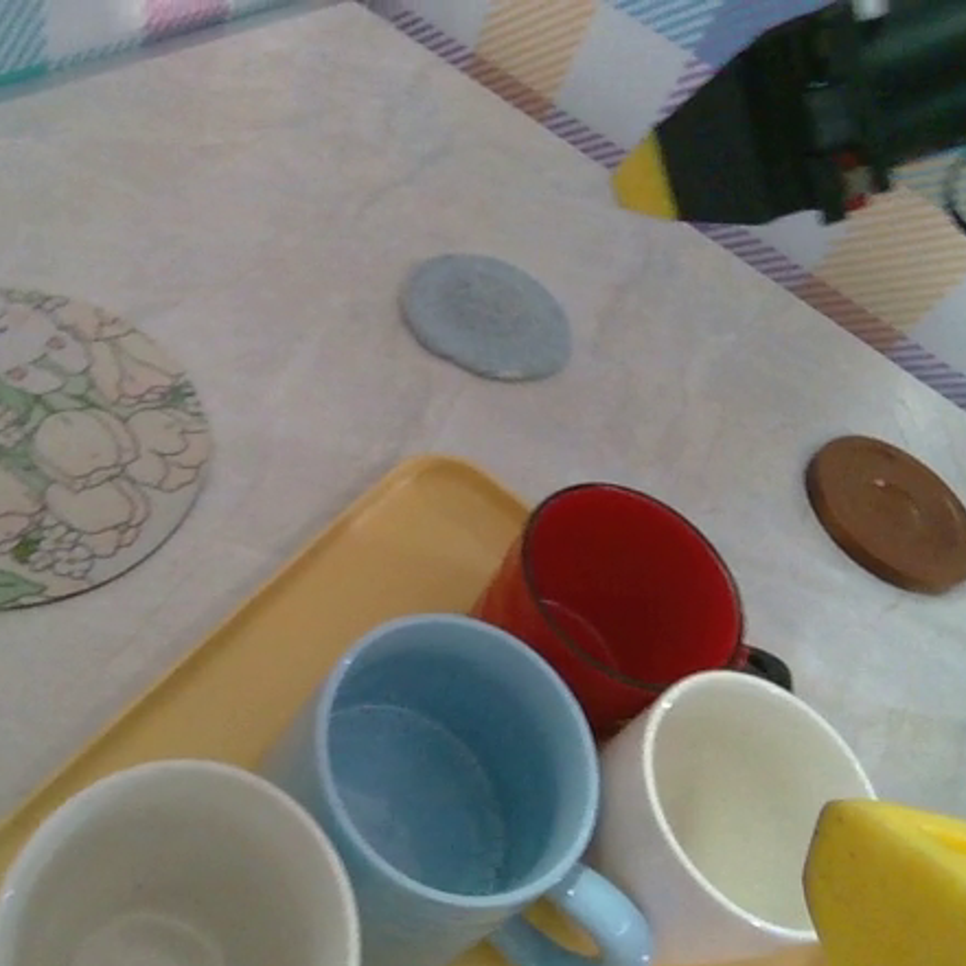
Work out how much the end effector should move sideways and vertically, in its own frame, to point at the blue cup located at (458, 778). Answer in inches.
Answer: 1.4 in to the right and 6.4 in down
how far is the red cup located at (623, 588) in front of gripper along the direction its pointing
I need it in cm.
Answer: roughly 25.2 cm
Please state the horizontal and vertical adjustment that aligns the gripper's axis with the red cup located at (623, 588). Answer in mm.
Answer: 109 mm to the right and 113 mm down
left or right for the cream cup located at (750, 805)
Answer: right
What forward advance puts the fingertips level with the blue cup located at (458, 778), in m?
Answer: roughly 0.190 m
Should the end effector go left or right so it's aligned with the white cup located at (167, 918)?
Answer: left
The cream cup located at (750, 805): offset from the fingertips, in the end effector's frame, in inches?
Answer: 5.3 in to the right, 5.9 in down and 6.4 in forward
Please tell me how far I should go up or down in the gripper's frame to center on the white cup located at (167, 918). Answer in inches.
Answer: 6.4 in down
